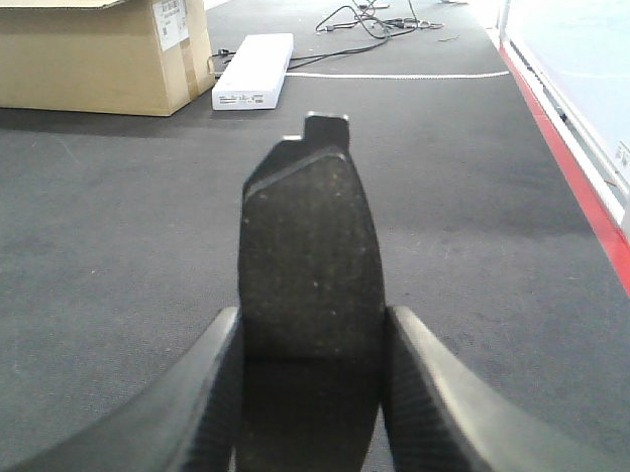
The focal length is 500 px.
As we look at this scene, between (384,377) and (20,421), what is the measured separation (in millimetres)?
431

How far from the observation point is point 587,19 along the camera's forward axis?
910 millimetres

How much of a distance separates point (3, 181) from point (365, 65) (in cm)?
93.6

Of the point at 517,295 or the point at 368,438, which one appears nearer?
the point at 368,438

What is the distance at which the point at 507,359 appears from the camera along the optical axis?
1.542 feet

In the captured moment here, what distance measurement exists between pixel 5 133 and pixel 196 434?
1165 mm

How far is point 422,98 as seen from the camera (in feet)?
3.66

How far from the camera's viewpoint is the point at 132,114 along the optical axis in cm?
109.1

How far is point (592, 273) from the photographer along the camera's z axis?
0.57m

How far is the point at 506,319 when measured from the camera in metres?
0.51

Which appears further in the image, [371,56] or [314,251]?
[371,56]

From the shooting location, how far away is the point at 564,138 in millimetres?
908

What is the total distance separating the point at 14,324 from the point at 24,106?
0.80m

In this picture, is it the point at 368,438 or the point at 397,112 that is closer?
the point at 368,438

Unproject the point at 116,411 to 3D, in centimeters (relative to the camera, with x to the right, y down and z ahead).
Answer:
(-2.9, 2.6, 7.5)

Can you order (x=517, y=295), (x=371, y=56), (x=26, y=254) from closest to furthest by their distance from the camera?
(x=517, y=295)
(x=26, y=254)
(x=371, y=56)

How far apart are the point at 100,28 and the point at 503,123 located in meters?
0.82

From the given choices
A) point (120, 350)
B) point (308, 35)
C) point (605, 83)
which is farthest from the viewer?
point (308, 35)

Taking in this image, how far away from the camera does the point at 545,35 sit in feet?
3.89

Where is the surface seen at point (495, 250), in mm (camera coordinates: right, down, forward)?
(221, 18, 616)

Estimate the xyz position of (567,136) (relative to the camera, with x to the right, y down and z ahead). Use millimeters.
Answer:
(462, -182, 913)

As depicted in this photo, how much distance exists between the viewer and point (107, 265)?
24.50 inches
